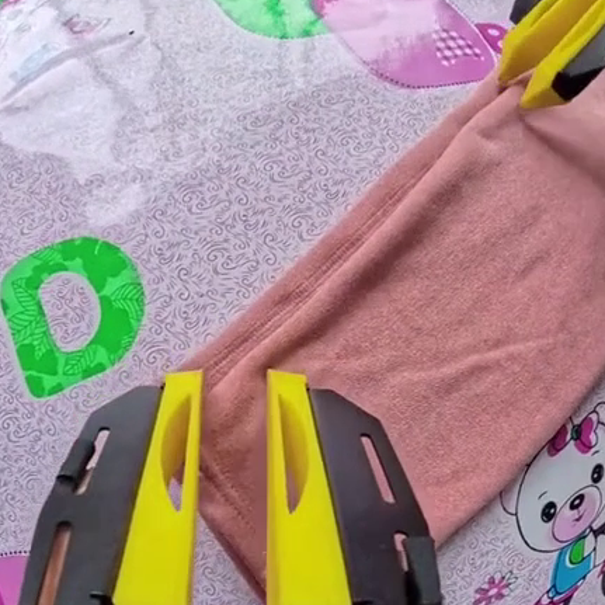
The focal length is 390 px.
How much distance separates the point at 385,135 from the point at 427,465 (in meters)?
0.194

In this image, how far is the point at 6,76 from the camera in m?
0.224

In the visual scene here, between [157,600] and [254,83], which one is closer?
[157,600]

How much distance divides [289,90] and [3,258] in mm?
205

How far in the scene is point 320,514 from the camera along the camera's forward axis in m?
0.075

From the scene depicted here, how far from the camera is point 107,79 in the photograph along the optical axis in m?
0.229

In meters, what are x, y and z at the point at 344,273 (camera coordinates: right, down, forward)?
(0.022, -0.016, 0.207)

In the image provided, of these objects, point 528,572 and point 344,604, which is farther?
point 528,572

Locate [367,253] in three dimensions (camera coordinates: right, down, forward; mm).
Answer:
(34, -26, 211)

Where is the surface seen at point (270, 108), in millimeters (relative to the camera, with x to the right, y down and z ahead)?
(-15, -120, 234)

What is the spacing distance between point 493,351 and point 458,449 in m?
0.057

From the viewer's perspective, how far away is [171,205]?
0.212m

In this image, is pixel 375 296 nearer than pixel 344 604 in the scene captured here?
No

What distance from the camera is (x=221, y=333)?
19.8cm

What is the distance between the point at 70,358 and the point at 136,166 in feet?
0.389

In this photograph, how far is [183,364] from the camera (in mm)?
193

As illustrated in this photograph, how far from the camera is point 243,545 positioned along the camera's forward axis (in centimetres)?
17.7

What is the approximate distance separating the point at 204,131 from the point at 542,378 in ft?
0.805

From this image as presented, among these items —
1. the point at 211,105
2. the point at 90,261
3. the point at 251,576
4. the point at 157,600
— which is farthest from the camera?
the point at 211,105

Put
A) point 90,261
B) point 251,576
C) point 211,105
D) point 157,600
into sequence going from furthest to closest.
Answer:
point 211,105 > point 90,261 > point 251,576 > point 157,600

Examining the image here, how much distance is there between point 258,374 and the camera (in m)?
0.199

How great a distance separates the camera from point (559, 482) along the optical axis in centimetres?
20.7

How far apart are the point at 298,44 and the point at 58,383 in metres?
0.269
